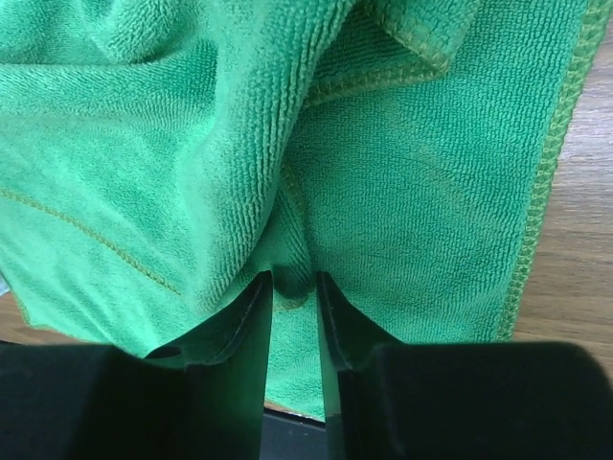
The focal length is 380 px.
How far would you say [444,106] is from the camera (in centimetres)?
10.7

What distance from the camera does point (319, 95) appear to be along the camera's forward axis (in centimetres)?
11.0

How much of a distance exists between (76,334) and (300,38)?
255 millimetres

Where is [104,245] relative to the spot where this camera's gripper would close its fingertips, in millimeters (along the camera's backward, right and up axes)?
(-40, -97, 13)

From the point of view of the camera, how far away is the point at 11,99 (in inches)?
5.14

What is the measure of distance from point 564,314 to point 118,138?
17.6cm

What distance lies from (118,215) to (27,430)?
153mm

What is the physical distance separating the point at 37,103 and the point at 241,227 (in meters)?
0.086

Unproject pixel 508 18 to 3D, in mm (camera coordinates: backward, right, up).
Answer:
(-93, 50, 53)

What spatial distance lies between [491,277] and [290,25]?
101 millimetres

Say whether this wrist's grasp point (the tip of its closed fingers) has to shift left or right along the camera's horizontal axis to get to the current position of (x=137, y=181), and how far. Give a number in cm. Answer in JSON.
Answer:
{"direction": "left", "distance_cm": 6.5}

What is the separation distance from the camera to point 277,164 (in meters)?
0.102

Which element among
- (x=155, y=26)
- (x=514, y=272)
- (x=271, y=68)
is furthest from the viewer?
(x=514, y=272)

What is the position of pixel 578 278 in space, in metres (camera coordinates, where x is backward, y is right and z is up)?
(-0.123, 0.089, -0.015)

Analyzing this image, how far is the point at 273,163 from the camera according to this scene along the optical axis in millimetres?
100

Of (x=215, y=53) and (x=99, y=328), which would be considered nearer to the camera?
(x=215, y=53)

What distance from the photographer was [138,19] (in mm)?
101

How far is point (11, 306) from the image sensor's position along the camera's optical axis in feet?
0.873

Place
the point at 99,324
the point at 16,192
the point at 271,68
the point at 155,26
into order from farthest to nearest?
the point at 99,324, the point at 16,192, the point at 155,26, the point at 271,68

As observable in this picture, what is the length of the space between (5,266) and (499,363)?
0.945 ft

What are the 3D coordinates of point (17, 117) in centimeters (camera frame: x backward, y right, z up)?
(-14.1, -11.1, 4.4)

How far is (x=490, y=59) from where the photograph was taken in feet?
0.323

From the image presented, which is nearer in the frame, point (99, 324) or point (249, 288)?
point (249, 288)

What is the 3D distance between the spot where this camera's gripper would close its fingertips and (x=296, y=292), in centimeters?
0.8

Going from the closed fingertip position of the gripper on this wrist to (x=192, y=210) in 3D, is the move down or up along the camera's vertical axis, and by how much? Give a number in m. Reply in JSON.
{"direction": "up", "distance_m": 0.027}

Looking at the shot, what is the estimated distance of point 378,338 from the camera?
8.3 centimetres

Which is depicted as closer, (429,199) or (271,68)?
(271,68)
